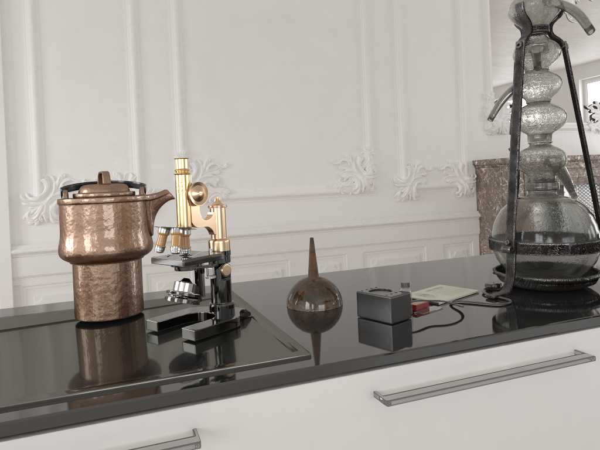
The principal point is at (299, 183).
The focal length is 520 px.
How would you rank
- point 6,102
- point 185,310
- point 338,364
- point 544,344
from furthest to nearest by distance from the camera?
point 6,102 > point 185,310 > point 544,344 > point 338,364

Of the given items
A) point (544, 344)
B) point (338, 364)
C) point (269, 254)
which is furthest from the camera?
point (269, 254)

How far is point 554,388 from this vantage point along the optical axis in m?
0.82

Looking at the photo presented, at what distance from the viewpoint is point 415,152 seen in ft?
13.6

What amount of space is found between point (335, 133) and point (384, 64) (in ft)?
2.30

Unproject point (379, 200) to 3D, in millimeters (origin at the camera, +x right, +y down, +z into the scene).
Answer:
(624, 129, 4040)

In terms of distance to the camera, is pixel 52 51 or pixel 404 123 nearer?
pixel 52 51

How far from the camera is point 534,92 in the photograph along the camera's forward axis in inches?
42.2

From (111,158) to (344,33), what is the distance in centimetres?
194

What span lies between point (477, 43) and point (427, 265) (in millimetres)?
3499

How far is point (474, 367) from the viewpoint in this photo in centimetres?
77

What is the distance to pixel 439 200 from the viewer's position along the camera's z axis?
423 cm

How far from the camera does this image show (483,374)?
2.46 ft

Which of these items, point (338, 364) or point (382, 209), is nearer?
point (338, 364)

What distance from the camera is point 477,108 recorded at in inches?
172

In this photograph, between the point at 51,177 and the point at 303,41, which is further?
the point at 303,41

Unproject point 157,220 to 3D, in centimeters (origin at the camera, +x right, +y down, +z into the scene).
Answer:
(-95, 25, 345)

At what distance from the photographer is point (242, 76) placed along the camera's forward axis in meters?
3.67

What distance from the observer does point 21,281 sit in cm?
315

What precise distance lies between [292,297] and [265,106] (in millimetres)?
2846

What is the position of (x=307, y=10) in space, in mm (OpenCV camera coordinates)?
(59, -1283, 3846)

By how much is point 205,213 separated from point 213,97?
2.64 ft

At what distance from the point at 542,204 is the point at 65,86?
304 centimetres
